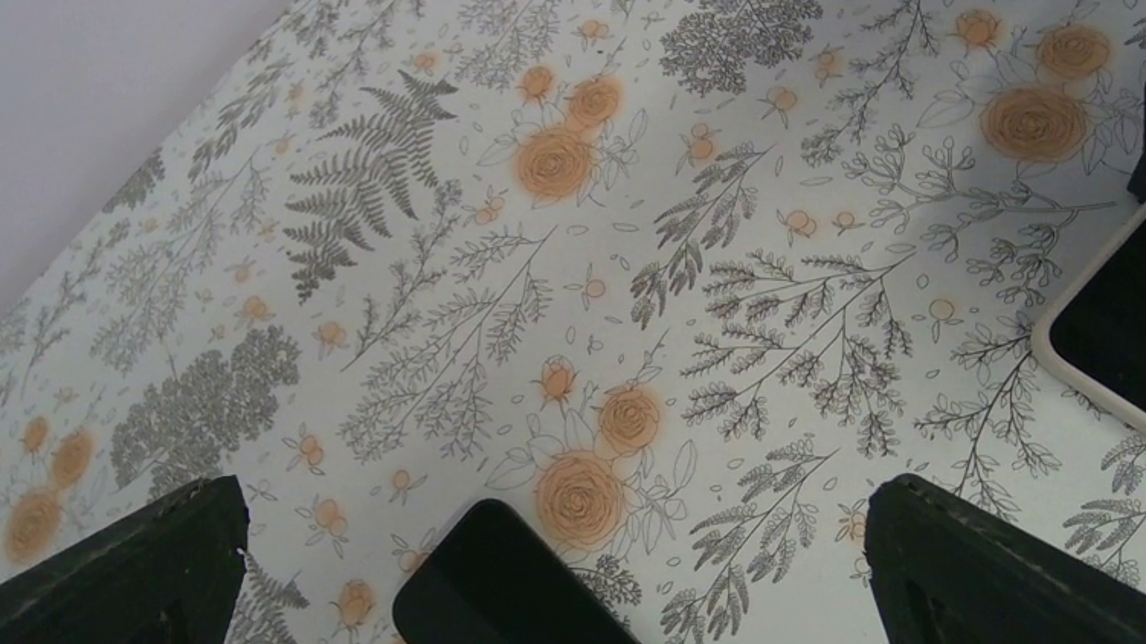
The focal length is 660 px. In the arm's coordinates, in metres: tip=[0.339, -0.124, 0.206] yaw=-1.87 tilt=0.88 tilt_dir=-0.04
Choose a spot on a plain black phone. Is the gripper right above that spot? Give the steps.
Plain black phone: pixel (492, 591)
Going straight down, the gripper lands at: (699, 543)
Offset right in the picture ≈ -0.087 m
Offset up in the picture ≈ -0.019 m
Picture right, in the arm's axes = (cos(yaw), sin(yaw)) = (cos(-1.87), sin(-1.87)) = (-0.295, -0.956)
Picture up, in the arm's axes = (-sin(yaw), cos(yaw)) = (0.956, -0.295)
Move = offset right * picture right + offset up * picture up = -0.087 * (-0.295, -0.956) + (-0.019) * (0.956, -0.295) = (0.008, 0.089) m
New position = tip + move = (0.339, -0.124) + (0.008, 0.089) = (0.347, -0.035) m
Length of the move = sqrt(0.008^2 + 0.089^2) = 0.089 m
Lined up (within 0.02 m)? 0.089 >= 0.02, so no
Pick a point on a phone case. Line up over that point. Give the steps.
Phone case: pixel (1070, 376)
Going straight down, the gripper lands at: (699, 543)
Offset right in the picture ≈ 0.143 m
Offset up in the picture ≈ 0.056 m
Picture right, in the arm's axes = (cos(yaw), sin(yaw)) = (cos(-1.87), sin(-1.87)) = (-0.295, -0.956)
Picture up, in the arm's axes = (-sin(yaw), cos(yaw)) = (0.956, -0.295)
Move = offset right * picture right + offset up * picture up = 0.143 * (-0.295, -0.956) + 0.056 * (0.956, -0.295) = (0.011, -0.153) m
New position = tip + move = (0.339, -0.124) + (0.011, -0.153) = (0.350, -0.277) m
Length of the move = sqrt(0.011^2 + (-0.153)^2) = 0.153 m
Lined up before the move (within 0.02 m)? 0.153 >= 0.02, so no
